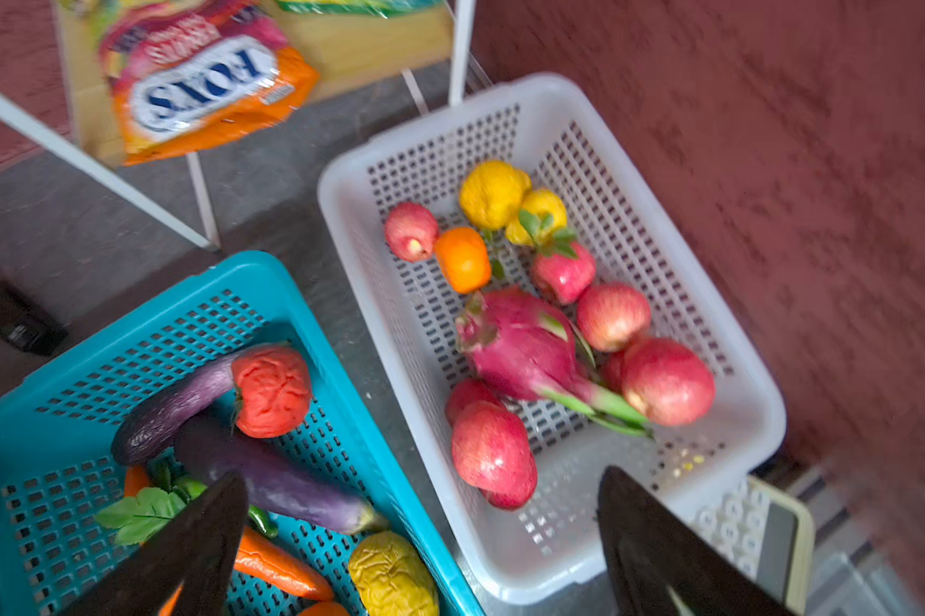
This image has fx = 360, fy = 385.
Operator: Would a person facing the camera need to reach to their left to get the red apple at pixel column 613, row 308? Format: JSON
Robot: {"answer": "yes"}
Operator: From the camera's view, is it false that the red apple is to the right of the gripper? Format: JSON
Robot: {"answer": "no"}
